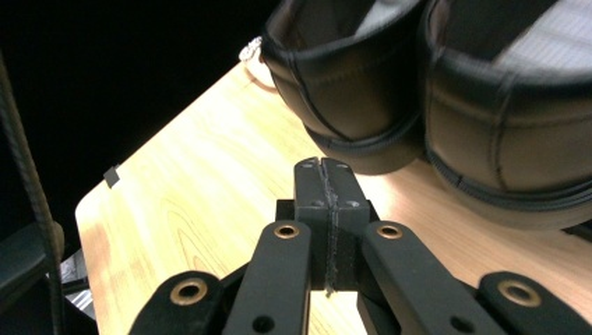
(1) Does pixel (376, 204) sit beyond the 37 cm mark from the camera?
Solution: No.
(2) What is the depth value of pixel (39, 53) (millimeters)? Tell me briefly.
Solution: Looking through the camera, pixel (39, 53) is about 685 mm away.
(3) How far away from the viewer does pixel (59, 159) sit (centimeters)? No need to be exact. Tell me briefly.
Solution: Measured from the camera, pixel (59, 159) is 80 cm away.
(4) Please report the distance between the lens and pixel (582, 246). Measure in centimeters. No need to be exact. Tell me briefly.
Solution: Relative to the camera, pixel (582, 246) sits at a depth of 20 cm.
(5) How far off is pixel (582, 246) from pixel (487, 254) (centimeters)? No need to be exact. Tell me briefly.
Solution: The 3D distance between pixel (487, 254) and pixel (582, 246) comes to 6 cm.
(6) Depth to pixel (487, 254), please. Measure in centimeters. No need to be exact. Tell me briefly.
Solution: Pixel (487, 254) appears at a camera distance of 22 cm.
